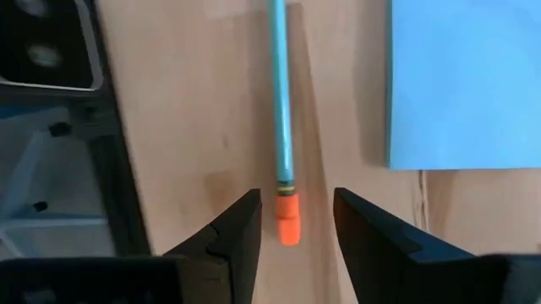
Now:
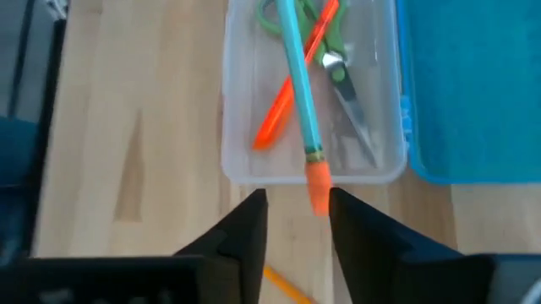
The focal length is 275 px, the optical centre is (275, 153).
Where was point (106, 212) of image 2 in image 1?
out of view
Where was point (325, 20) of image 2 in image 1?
out of view
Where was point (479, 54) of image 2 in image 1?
out of view
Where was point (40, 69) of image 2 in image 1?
out of view
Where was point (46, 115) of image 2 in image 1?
out of view
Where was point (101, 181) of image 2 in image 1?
out of view
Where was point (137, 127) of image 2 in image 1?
out of view
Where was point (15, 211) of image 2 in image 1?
out of view
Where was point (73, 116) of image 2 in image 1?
out of view
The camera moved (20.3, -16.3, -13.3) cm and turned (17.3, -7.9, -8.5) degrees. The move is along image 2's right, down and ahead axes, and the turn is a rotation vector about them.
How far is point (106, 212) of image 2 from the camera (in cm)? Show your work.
In image 1: out of view, so can't triangulate
Depth: about 27.2 cm
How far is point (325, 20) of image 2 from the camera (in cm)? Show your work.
In image 1: out of view, so can't triangulate
Depth: about 23.2 cm
